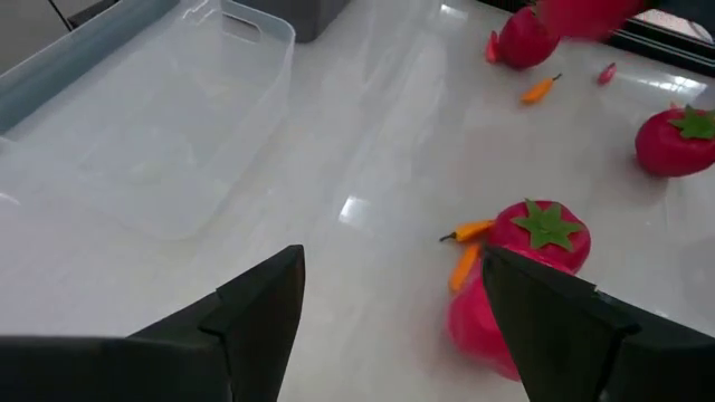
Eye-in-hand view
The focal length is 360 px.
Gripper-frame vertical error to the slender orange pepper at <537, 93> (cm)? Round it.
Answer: up 4cm
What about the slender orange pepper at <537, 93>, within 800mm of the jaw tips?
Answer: yes
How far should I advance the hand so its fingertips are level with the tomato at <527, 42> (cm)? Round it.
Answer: 36cm
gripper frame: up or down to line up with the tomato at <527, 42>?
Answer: up
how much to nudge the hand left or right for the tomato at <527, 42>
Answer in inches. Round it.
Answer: right 7in
